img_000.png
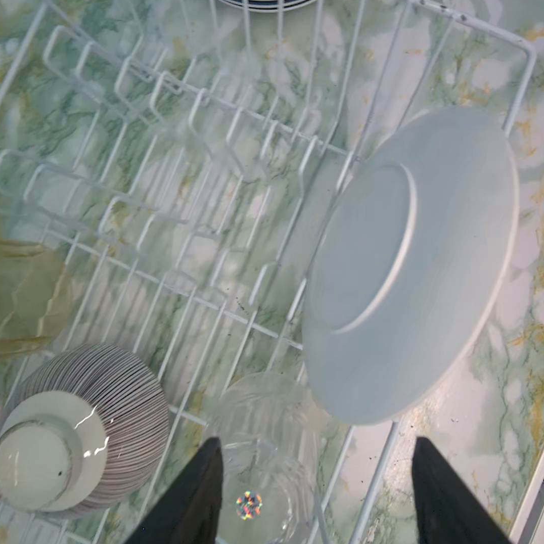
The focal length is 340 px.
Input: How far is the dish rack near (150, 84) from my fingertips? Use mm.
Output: 322 millimeters
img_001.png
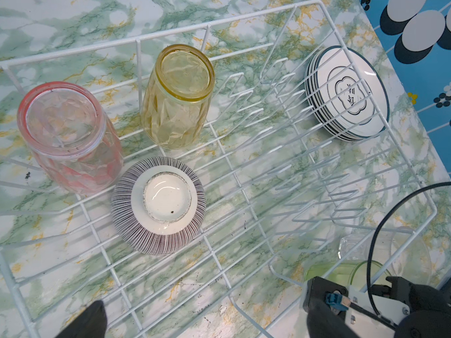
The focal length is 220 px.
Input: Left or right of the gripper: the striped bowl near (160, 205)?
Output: Left
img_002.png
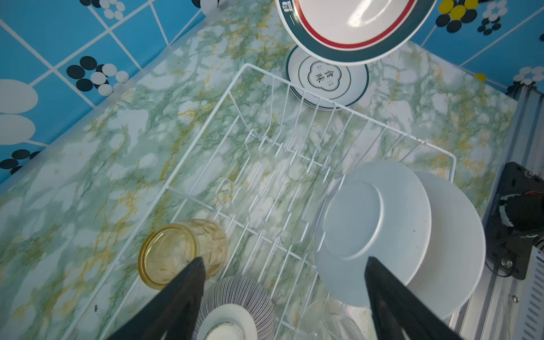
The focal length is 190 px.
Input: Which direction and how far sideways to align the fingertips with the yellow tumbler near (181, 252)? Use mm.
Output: 109 millimeters to the left
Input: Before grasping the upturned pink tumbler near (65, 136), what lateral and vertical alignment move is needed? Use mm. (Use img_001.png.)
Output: 111 millimeters to the left, then 38 millimeters up
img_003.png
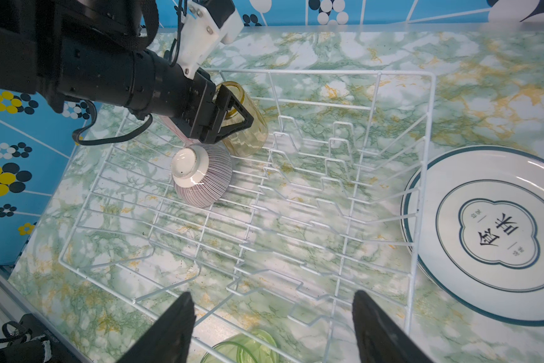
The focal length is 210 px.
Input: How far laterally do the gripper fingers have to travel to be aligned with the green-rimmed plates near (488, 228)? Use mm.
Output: 252 millimeters to the right
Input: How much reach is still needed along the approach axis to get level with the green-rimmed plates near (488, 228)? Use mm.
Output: 130 millimeters
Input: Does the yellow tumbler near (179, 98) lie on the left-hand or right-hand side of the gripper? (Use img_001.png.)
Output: Left
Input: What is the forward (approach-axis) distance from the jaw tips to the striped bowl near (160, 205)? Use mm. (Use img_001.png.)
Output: 130 millimeters
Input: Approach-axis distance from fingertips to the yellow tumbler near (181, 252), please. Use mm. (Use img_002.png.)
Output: 82 millimeters
